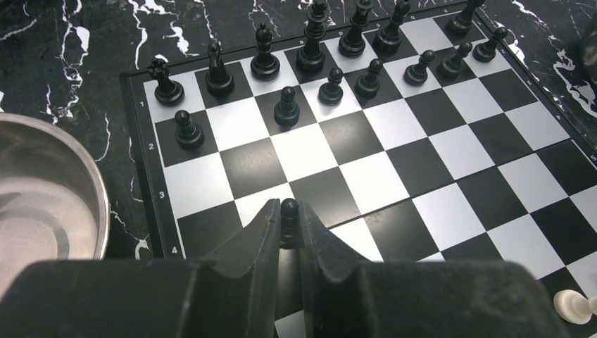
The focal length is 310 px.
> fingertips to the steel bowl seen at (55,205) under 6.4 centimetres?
no
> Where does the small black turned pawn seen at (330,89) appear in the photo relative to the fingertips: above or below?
The small black turned pawn seen at (330,89) appears above the fingertips in the photo.
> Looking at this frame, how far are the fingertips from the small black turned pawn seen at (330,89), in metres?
About 0.086 metres from the small black turned pawn seen at (330,89).
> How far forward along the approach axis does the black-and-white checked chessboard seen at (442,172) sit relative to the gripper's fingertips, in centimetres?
3.6 centimetres or so.
